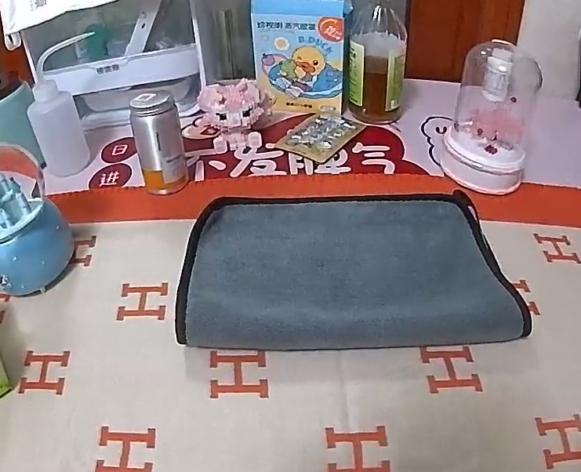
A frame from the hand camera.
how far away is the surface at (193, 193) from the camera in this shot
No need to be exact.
About 54 cm.
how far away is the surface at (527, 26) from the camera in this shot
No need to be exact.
About 72 cm.
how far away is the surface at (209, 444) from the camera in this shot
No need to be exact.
About 33 cm.
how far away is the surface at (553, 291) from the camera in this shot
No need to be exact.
About 43 cm.
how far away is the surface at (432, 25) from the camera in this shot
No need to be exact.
About 75 cm.
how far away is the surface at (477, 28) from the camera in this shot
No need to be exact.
About 74 cm.
